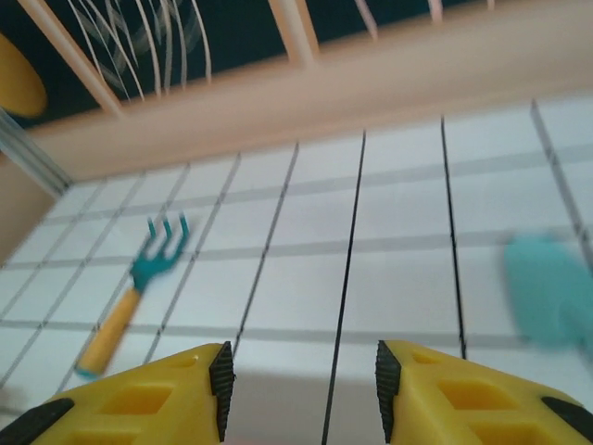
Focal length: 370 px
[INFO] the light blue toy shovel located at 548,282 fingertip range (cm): 26
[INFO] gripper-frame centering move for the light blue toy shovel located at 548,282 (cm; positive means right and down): 19, 9
